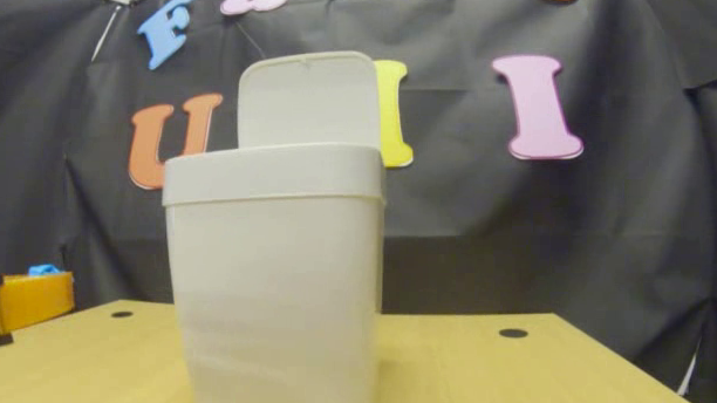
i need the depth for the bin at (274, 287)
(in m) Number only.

0.293

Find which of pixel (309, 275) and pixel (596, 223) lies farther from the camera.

pixel (596, 223)

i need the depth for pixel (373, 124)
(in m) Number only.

0.469

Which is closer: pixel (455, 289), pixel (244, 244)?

pixel (244, 244)

